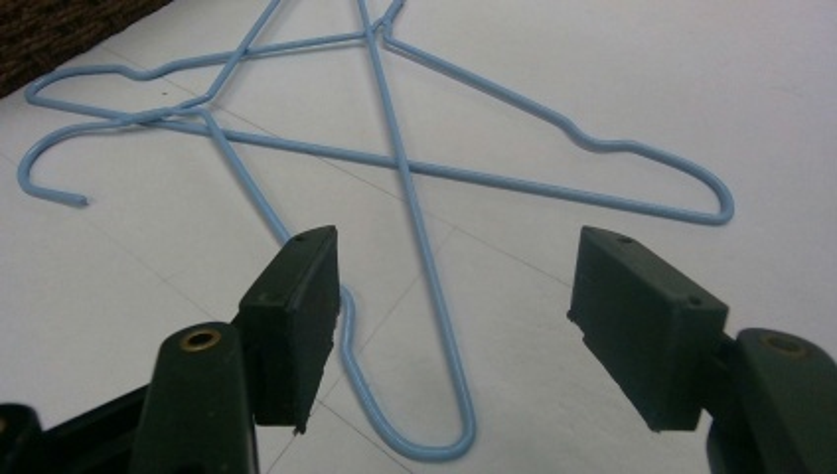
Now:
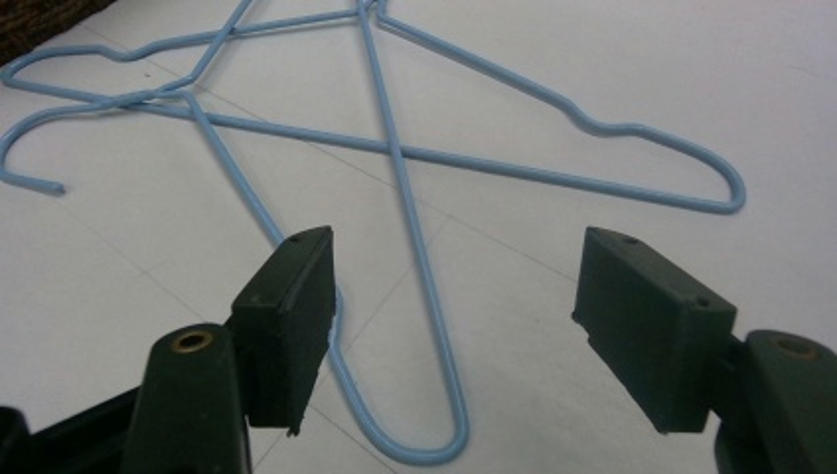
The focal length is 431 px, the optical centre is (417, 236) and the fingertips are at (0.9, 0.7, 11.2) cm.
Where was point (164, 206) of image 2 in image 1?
[183, 217]
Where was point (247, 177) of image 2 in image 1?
[262, 190]
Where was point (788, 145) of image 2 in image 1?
[773, 160]
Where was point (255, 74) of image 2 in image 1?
[268, 92]
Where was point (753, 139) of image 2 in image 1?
[740, 155]
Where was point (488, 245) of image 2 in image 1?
[492, 255]
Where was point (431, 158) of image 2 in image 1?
[436, 173]
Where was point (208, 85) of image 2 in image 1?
[223, 103]
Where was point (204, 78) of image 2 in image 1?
[219, 96]
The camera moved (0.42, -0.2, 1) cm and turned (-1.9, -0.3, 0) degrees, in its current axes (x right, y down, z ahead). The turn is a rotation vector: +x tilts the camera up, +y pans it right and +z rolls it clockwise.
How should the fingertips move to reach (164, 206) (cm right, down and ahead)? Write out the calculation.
Same point in image 1: (183, 217)
Lens distortion: small
Without the rotation = (183, 217) rotated by (1.9, 0.3, 0) degrees = (185, 203)
Shift in x = 185 − 164 = 21 px
Pixels from centre = 185 − 417 = -232 px
Depth = (focal length × move right − pixels from centre × move ahead) ÷ shift = (431 × 0.42 − (-232) × 1) ÷ 21 = (181.02 − (-232)) ÷ 21 = 413.02 ÷ 21 = 19.7 cm
Right of the camera = (x − centre x) × depth ÷ focal length = (164 − 417) × 19.7 ÷ 431 = -11.6 cm
Down from the camera = (y − centre y) × depth ÷ focal length = (206 − 236) × 19.7 ÷ 431 = -1.4 cm
Offset = (right, down, depth) − fingertips = (-11.6, -1.4, 19.7) − (0.9, 0.7, 11.2) = (-12.5, -2.1, 8.5) cm
Would closing now pinch that exact spot? no
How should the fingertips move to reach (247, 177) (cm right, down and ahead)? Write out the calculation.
Same point in image 1: (262, 190)
Lens distortion: small
Without the rotation = (262, 190) rotated by (1.9, 0.3, 0) degrees = (264, 176)
Shift in x = 264 − 247 = 17 px
Pixels from centre = 264 − 417 = -153 px
Depth = (focal length × move right − pixels from centre × move ahead) ÷ shift = (431 × 0.42 − (-153) × 1) ÷ 17 = (181.02 − (-153)) ÷ 17 = 334.02 ÷ 17 = 19.6 cm
Right of the camera = (x − centre x) × depth ÷ focal length = (247 − 417) × 19.6 ÷ 431 = -7.7 cm
Down from the camera = (y − centre y) × depth ÷ focal length = (177 − 236) × 19.6 ÷ 431 = -2.7 cm
Offset = (right, down, depth) − fingertips = (-7.7, -2.7, 19.6) − (0.9, 0.7, 11.2) = (-8.6, -3.4, 8.4) cm
Would closing now pinch that exact spot? no
